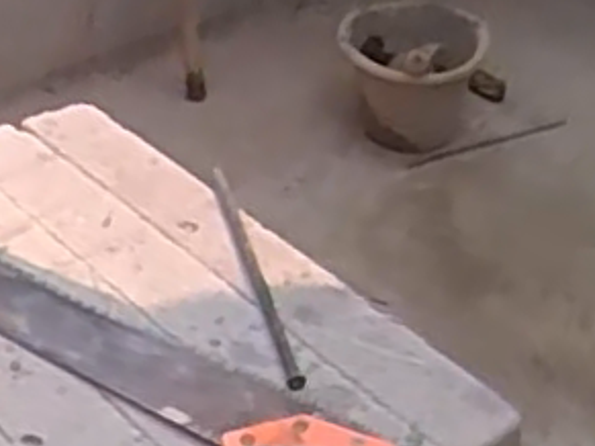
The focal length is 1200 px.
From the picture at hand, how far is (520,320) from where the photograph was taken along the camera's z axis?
5.102ft

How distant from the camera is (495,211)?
167.2 cm

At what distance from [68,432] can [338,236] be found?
2.973ft

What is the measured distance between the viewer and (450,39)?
173.2 cm

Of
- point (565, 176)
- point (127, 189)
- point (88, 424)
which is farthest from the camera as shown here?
point (565, 176)

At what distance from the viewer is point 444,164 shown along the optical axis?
1.776 meters

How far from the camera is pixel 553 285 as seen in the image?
1.567 metres

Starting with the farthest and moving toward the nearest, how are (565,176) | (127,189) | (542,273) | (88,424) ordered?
(565,176) → (542,273) → (127,189) → (88,424)

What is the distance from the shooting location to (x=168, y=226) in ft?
3.425

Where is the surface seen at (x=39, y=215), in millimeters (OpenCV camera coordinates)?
(-226, -6, 1064)

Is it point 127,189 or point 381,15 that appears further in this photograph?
point 381,15

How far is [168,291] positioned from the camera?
0.963 m

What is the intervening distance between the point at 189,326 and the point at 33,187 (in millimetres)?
267

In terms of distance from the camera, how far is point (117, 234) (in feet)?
3.407

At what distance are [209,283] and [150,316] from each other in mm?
66

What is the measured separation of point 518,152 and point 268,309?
95.5 cm

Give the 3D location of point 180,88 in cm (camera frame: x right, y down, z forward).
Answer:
(-18.9, -21.8, 196.8)

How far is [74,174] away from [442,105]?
751 mm

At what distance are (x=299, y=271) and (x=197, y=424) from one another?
0.189 m

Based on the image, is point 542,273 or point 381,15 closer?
point 542,273

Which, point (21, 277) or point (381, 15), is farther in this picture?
point (381, 15)

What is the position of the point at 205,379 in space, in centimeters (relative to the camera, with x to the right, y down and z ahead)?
(-6.6, 11.3, 86.4)

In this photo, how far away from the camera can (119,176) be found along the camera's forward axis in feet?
3.589
